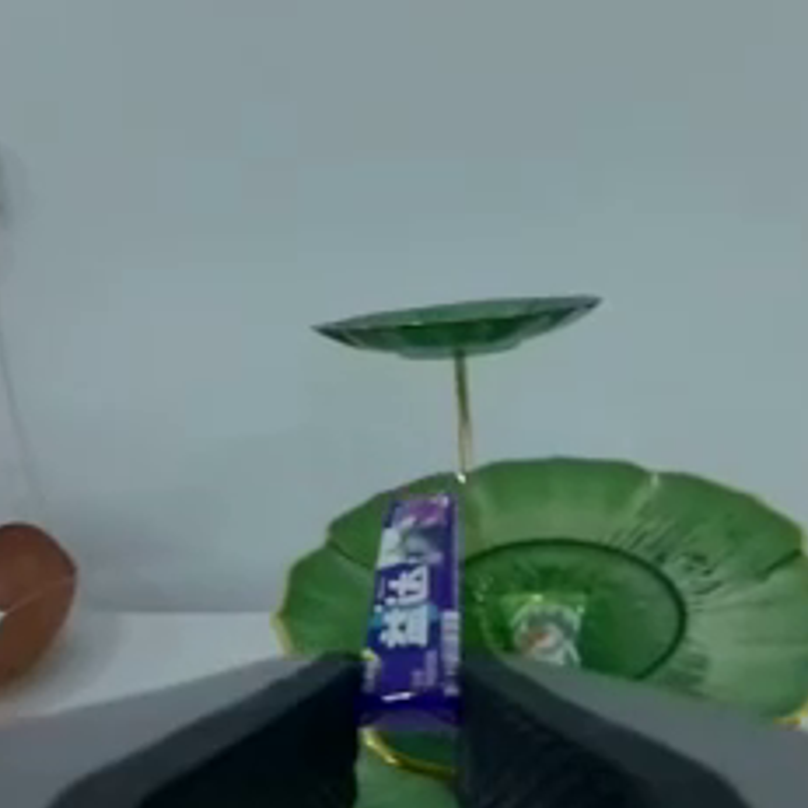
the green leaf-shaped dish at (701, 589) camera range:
18.5 cm.
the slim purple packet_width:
2.0 cm.
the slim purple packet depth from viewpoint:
11.0 cm.
